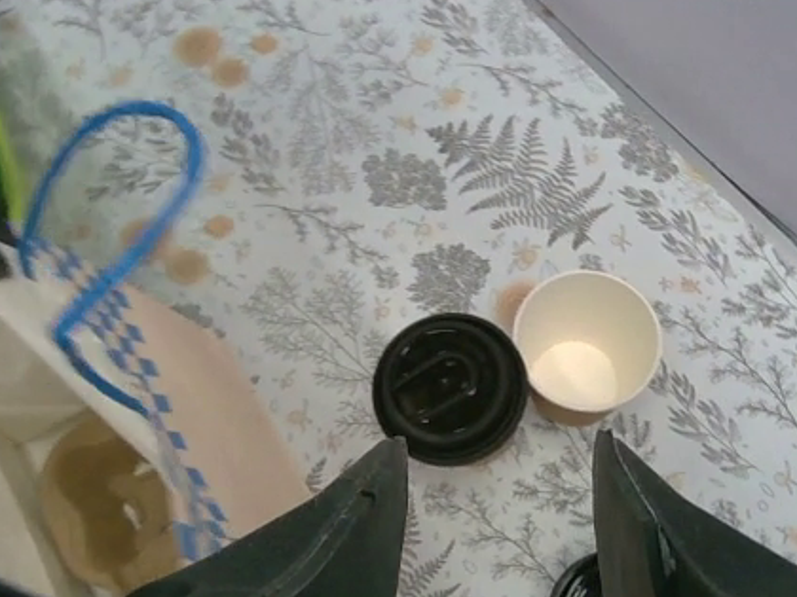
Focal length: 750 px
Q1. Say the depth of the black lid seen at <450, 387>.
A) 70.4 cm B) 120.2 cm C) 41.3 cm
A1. C

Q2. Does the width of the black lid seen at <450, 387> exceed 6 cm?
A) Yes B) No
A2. A

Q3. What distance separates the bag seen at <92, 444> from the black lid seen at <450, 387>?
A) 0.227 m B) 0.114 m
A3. A

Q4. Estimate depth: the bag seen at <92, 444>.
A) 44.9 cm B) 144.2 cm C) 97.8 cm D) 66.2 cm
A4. A

